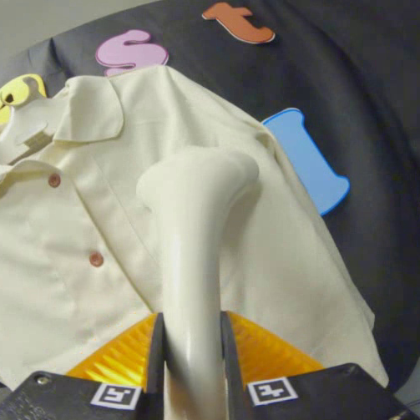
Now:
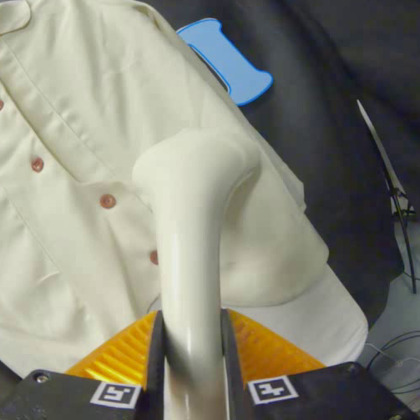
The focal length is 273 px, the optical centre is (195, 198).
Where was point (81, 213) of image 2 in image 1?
hidden
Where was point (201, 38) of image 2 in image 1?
[284, 133]
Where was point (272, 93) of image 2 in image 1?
[348, 202]
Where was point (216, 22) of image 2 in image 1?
[299, 113]
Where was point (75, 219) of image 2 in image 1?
hidden
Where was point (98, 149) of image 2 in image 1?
hidden
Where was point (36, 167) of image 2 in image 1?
hidden
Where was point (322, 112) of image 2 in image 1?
[391, 216]
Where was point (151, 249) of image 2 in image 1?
hidden
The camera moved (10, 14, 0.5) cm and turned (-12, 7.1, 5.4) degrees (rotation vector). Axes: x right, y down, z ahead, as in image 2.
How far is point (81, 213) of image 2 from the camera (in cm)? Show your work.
Same point in image 1: hidden, so can't triangulate
Estimated depth ≈ 22.3 cm
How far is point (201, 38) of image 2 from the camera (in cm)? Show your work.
Same point in image 1: (284, 133)
Lens distortion: too large to triangulate
Estimated depth ≈ 58.9 cm
